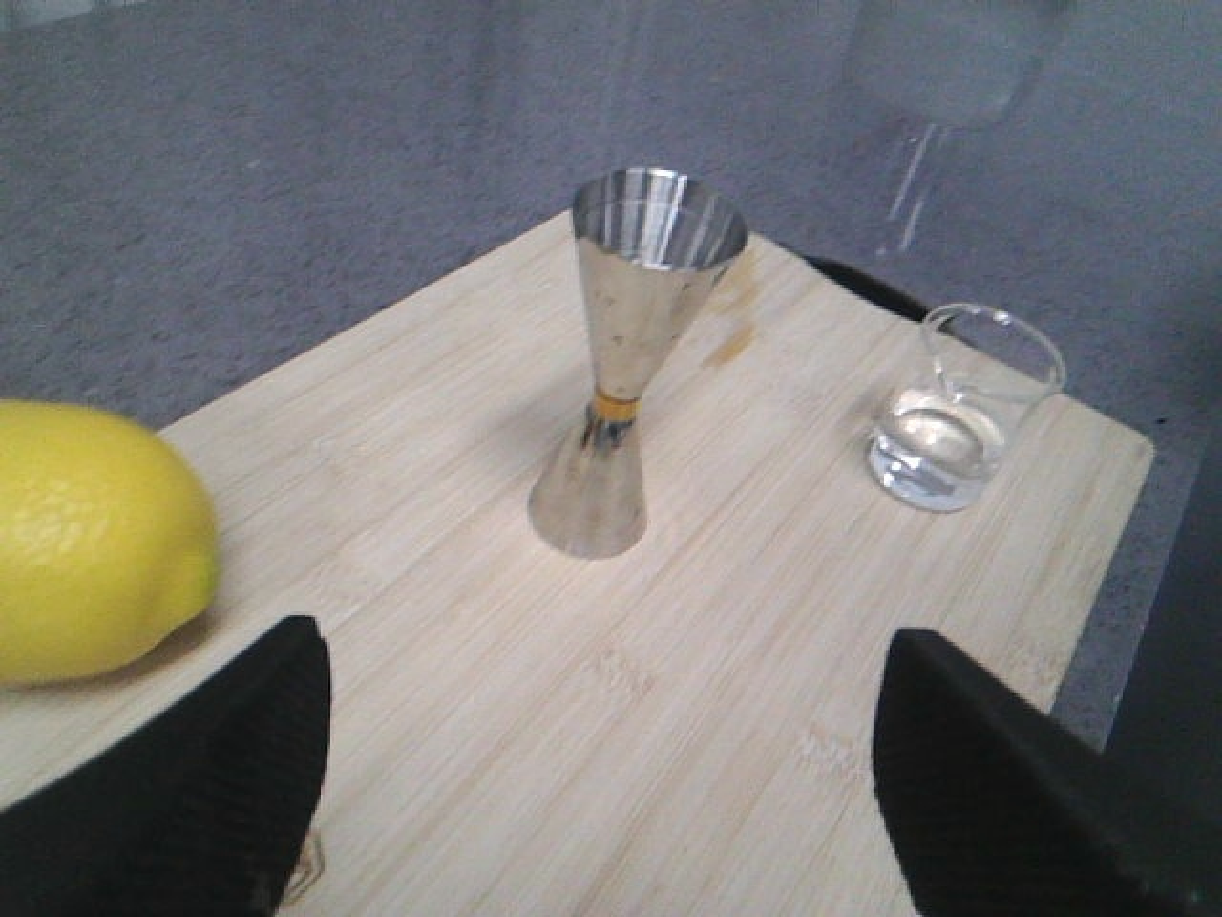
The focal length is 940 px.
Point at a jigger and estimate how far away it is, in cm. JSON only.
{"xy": [659, 237], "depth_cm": 26.0}
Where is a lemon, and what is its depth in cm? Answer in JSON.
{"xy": [107, 520], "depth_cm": 21.6}
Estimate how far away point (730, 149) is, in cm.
56.9
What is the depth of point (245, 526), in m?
0.286
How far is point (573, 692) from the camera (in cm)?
26.8
